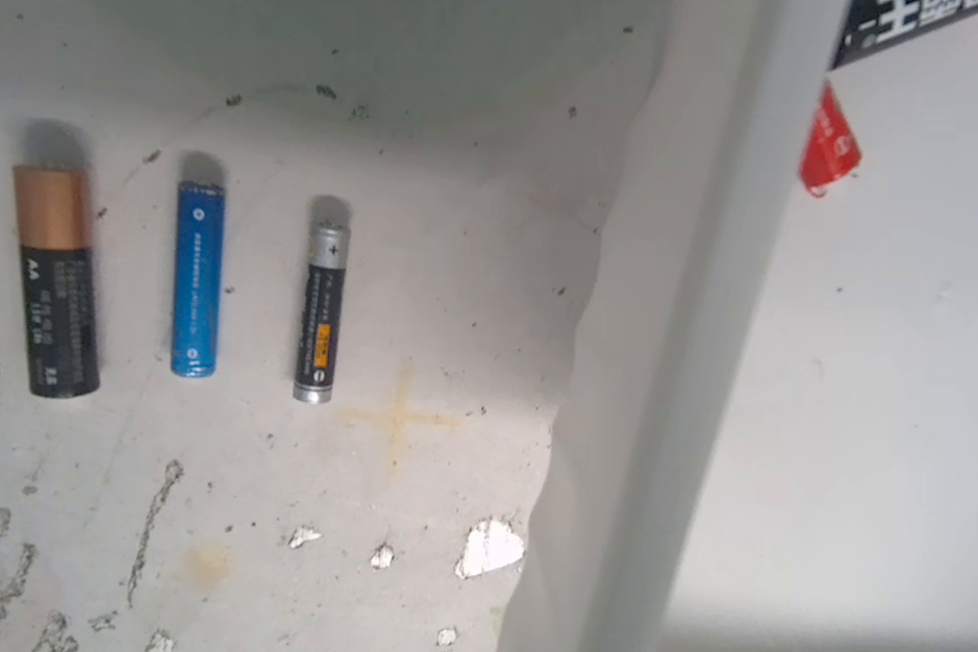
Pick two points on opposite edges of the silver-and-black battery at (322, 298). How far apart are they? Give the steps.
Physical size ≈ 4.3 cm
Edges: (311, 403), (331, 222)
Size in the image = √((331 − 311)² + (403 − 222)²) = 182 px
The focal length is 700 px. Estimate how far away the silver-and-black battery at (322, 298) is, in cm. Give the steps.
Depth = focal length × physical size / size in the image = 700 × 4.3 / 182 = 16.5 cm
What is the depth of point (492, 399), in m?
0.20
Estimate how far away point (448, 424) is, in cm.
19.8
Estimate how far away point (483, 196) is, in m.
0.18
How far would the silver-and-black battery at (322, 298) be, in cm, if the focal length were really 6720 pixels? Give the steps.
Depth = focal length × physical size / size in the image = 6720 × 4.3 / 182 = 158.8 cm
